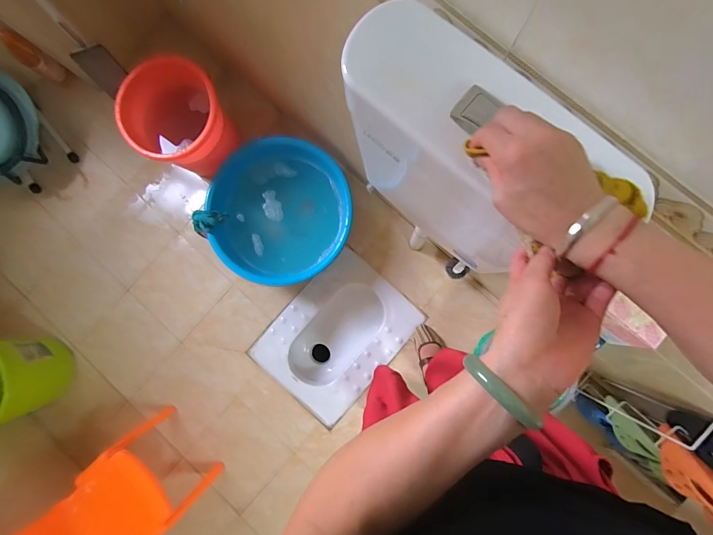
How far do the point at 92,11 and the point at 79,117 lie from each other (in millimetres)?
407

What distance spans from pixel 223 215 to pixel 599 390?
4.387ft

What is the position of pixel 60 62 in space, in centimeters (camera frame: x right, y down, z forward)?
(-109.7, -75.7, 128.9)

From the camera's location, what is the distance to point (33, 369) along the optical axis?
3.775ft

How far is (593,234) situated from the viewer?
255mm

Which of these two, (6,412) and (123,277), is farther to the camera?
(123,277)

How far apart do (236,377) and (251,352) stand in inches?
4.42

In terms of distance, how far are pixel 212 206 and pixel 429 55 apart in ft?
3.18

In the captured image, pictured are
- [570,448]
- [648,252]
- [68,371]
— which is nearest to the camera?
[648,252]

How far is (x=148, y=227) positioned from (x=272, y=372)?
761 millimetres

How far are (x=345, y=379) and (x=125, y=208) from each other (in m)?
1.08

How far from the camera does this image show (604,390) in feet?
3.58

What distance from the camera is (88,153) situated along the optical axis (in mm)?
1438

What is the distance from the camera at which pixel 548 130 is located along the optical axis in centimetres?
26.8

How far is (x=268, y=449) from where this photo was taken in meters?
1.27

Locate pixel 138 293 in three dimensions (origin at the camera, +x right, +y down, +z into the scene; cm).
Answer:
(-83.4, 10.0, 133.3)

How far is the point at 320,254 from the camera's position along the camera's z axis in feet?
4.08

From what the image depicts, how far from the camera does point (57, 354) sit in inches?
49.02

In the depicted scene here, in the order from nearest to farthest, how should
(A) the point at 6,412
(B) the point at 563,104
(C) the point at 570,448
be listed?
(B) the point at 563,104 < (C) the point at 570,448 < (A) the point at 6,412

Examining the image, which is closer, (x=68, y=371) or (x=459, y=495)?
(x=459, y=495)

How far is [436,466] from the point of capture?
25.7cm

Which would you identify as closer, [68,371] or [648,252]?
[648,252]

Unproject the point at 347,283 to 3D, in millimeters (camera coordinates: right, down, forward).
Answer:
(-37, 62, 1332)
